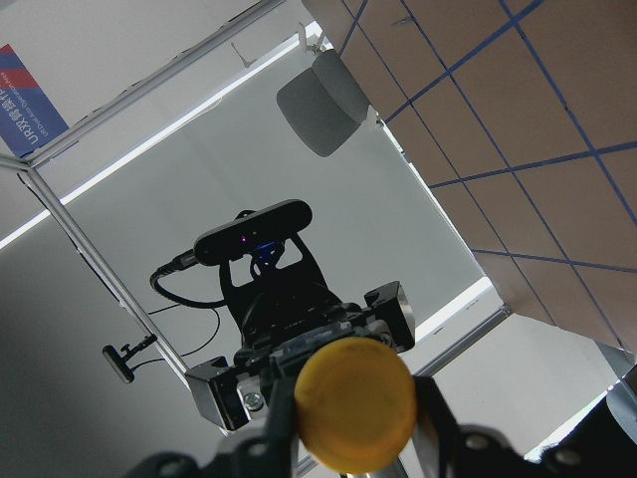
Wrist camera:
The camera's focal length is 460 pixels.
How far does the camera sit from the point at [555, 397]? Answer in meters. 2.8
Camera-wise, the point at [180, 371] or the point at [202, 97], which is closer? point at [180, 371]
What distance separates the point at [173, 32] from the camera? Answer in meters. 2.5
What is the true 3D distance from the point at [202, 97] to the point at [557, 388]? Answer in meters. 2.7
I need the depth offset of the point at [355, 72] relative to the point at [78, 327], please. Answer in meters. -1.1
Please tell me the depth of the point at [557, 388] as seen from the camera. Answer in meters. 2.8
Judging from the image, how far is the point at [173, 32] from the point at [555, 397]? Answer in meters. 3.1
